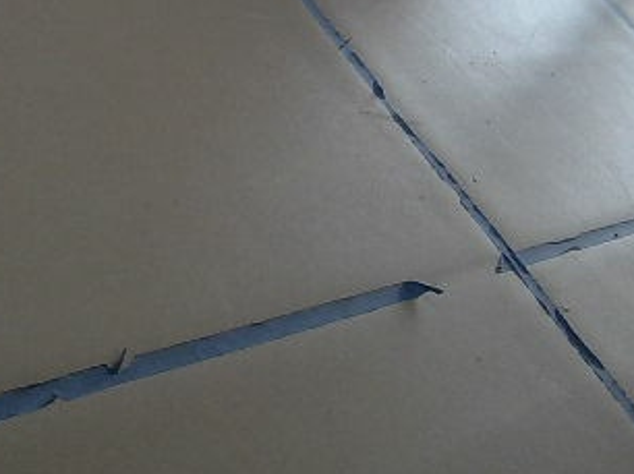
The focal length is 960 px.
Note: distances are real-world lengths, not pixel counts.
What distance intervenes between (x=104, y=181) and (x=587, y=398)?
0.874ft

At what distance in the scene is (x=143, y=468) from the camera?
341 mm

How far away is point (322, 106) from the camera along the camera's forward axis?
0.558 metres

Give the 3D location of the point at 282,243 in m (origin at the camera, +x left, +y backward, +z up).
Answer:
(0.017, -0.461, -0.003)

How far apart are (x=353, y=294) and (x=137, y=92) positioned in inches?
5.85

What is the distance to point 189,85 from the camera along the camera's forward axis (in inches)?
19.91

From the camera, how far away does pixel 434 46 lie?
0.678 m

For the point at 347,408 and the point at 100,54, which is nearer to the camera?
the point at 347,408

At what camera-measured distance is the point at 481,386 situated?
466 mm

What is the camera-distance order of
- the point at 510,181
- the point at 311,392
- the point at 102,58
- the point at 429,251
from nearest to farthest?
the point at 311,392
the point at 102,58
the point at 429,251
the point at 510,181

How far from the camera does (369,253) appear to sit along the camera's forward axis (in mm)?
490

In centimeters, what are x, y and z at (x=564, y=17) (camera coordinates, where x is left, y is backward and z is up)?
(-20.7, -83.5, 18.5)

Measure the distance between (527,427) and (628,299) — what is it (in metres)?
0.158

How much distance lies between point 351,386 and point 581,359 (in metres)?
0.159

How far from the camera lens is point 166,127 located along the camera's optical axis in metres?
0.475

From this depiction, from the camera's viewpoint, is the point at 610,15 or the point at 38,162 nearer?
the point at 38,162

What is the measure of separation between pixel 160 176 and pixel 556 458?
0.227 metres

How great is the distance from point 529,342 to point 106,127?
0.790 ft

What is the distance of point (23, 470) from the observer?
317 millimetres

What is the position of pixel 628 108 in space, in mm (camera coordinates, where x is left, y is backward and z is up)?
(-241, -775, 100)

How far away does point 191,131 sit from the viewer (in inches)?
18.97

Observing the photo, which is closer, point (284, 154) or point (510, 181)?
point (284, 154)

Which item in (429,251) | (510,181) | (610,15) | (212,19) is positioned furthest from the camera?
(610,15)
